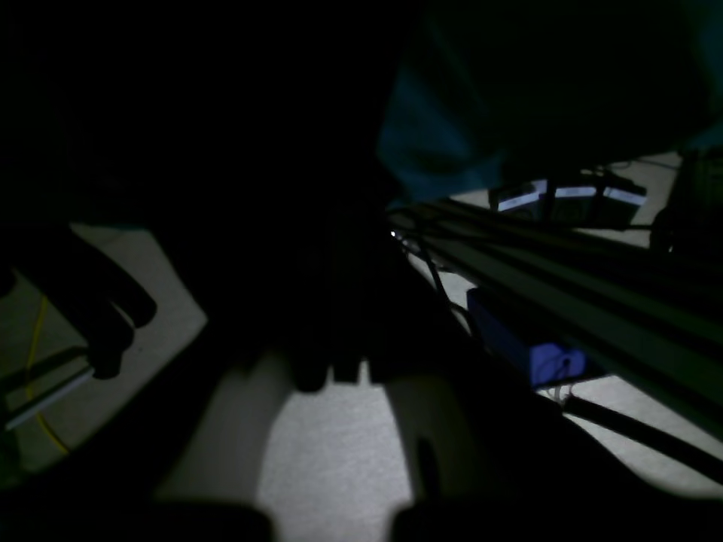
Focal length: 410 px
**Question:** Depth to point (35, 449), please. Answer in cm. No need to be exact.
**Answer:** 90cm

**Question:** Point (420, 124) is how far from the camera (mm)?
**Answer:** 170mm

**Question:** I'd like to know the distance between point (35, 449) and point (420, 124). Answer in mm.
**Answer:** 1168mm

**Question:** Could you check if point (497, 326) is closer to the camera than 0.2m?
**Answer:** nope

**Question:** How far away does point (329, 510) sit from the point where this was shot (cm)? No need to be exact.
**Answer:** 106cm

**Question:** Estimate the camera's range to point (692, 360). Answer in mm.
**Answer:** 209mm

